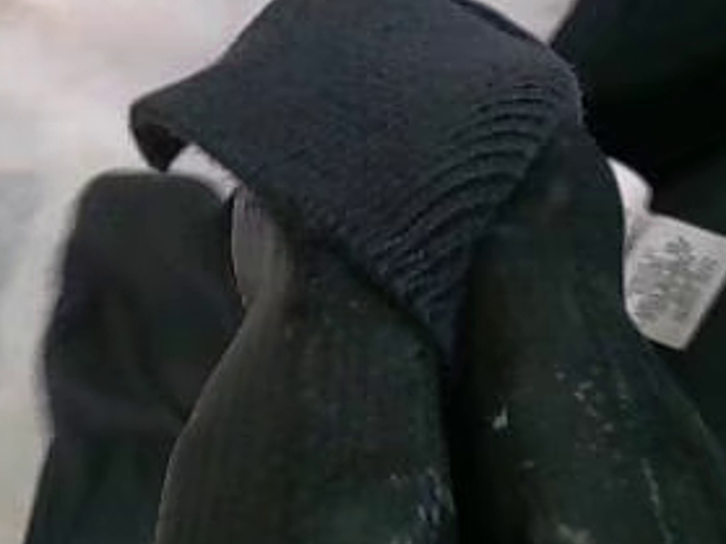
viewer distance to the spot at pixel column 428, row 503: 6.1 centimetres.
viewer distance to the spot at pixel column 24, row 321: 75.4 centimetres.
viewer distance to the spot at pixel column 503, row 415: 6.3 centimetres.
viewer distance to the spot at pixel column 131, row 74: 83.5 centimetres.
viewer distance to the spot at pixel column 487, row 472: 6.1 centimetres.
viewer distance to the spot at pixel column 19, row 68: 80.9 centimetres.
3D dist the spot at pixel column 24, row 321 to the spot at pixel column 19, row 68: 20.5 centimetres.
